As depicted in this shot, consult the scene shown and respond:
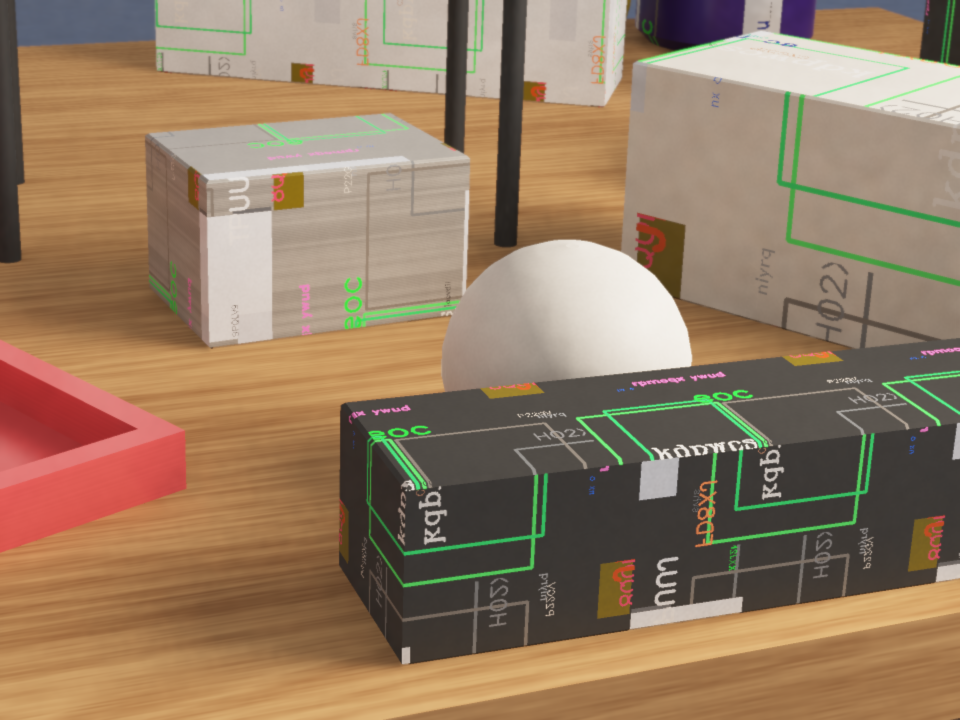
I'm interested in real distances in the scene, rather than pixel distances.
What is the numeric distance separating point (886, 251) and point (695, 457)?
171 mm

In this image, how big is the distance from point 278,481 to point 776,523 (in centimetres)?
12.0

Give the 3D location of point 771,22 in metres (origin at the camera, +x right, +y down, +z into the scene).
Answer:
(0.136, -0.157, 0.887)

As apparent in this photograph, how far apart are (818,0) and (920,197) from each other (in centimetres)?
412.5

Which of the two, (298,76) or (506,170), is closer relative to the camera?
(506,170)

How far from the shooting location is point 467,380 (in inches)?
16.37

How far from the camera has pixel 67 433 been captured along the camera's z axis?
0.45 m

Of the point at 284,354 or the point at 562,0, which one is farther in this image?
the point at 562,0

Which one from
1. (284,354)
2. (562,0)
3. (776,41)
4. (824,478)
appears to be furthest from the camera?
(562,0)

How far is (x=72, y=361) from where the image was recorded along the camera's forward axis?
503 millimetres

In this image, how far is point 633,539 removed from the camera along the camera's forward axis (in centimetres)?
36.9

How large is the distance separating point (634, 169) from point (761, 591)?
20.7 cm

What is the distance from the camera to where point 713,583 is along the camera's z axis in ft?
1.24

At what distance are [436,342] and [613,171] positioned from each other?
0.638 feet

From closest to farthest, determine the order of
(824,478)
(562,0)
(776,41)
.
(824,478)
(776,41)
(562,0)

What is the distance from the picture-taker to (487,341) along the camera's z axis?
41.2 cm

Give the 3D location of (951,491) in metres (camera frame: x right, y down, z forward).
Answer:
(0.097, 0.027, 0.392)

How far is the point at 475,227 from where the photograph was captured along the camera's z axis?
62.7 centimetres

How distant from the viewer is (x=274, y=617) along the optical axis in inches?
14.85

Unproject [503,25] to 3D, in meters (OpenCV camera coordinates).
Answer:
(0.007, -0.103, 0.585)

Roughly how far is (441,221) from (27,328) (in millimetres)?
118

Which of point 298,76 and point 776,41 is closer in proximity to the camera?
point 776,41

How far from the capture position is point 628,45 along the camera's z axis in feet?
3.00
